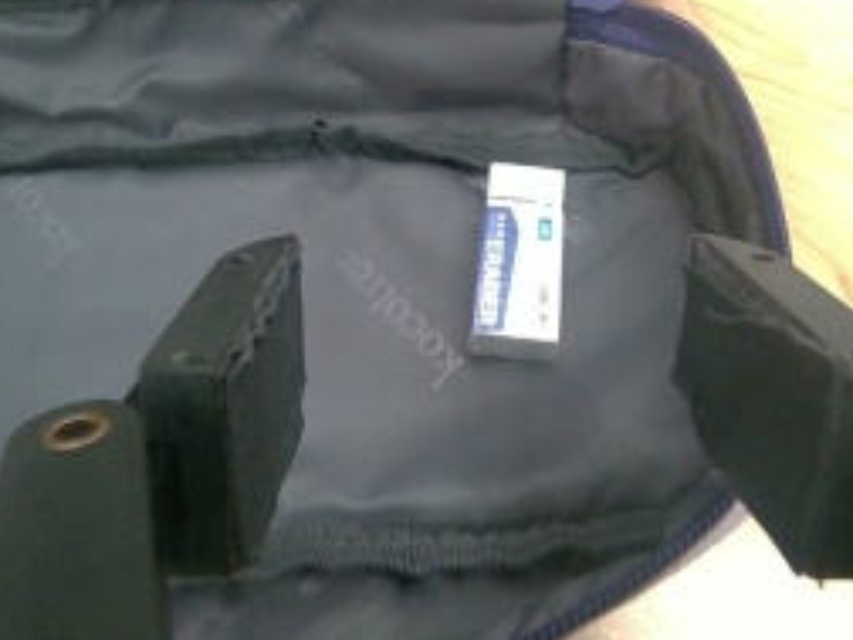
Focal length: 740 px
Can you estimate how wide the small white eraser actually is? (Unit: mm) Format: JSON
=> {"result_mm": 16}
